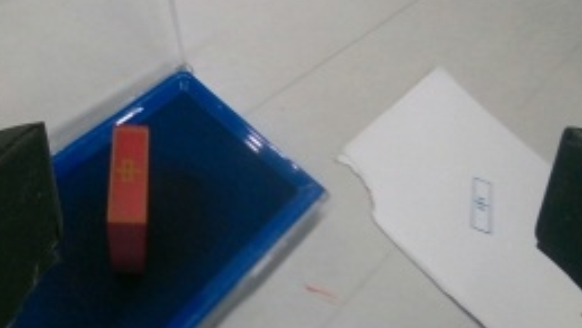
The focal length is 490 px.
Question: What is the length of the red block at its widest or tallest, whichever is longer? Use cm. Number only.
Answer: 4.9

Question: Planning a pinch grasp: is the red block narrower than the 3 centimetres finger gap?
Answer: Yes.

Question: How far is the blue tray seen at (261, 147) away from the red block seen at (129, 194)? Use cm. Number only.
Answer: 7.3

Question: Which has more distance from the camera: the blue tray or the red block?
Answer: blue tray

